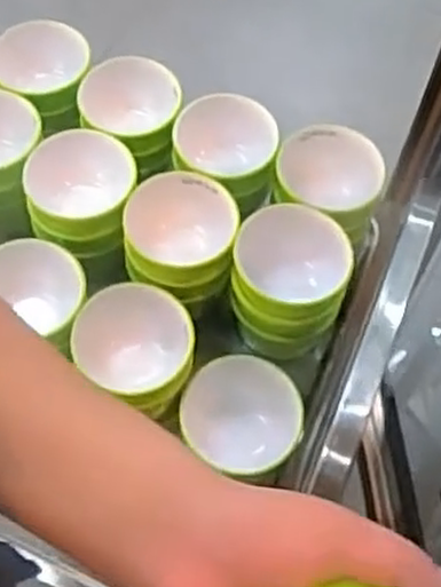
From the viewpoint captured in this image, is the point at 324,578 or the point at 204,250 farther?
the point at 204,250

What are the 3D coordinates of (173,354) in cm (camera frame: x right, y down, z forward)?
(-4.6, 5.5, 81.8)

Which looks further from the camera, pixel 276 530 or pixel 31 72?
pixel 31 72

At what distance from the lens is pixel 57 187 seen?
86.5cm

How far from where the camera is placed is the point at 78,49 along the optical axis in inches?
36.37

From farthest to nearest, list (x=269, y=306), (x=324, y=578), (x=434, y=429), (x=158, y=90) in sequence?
1. (x=434, y=429)
2. (x=158, y=90)
3. (x=269, y=306)
4. (x=324, y=578)

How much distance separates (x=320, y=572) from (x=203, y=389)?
1.401 feet

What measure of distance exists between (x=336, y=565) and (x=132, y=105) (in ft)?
2.075

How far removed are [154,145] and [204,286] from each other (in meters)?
0.172

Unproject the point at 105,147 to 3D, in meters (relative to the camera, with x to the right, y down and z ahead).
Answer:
(-0.119, -0.153, 0.843)

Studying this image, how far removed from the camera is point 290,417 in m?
0.814

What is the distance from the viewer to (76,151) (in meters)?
0.849

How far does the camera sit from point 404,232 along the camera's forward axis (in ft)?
2.762

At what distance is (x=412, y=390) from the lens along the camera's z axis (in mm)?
1486

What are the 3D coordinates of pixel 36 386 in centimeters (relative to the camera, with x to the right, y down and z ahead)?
(-9.3, 4.5, 42.8)

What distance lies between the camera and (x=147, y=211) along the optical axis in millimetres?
837

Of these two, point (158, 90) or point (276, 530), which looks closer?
point (276, 530)

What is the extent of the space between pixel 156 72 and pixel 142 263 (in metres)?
0.236

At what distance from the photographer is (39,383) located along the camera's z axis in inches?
16.91

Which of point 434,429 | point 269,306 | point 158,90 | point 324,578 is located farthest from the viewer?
point 434,429

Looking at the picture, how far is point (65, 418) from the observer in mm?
424

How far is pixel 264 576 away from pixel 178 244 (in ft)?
1.545
